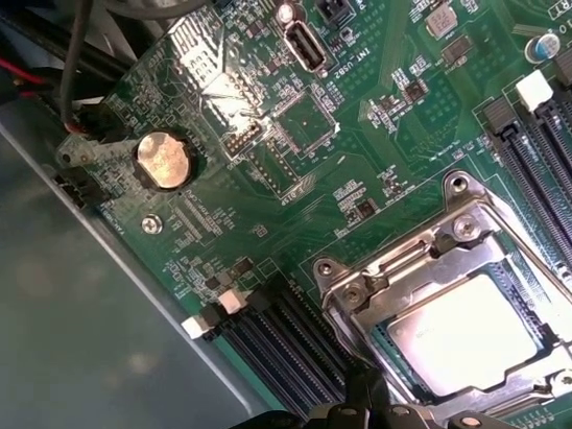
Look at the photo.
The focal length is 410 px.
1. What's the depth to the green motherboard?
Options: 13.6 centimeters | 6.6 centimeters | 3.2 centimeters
13.6 centimeters
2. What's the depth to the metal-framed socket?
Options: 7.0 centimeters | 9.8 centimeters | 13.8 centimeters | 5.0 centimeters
13.8 centimeters
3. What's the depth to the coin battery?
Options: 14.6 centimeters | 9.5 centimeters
14.6 centimeters
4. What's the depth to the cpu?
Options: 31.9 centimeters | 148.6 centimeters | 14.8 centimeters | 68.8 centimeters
14.8 centimeters
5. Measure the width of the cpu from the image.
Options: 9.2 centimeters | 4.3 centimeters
4.3 centimeters
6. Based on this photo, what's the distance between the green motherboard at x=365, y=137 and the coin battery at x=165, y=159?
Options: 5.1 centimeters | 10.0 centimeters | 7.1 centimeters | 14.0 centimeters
7.1 centimeters
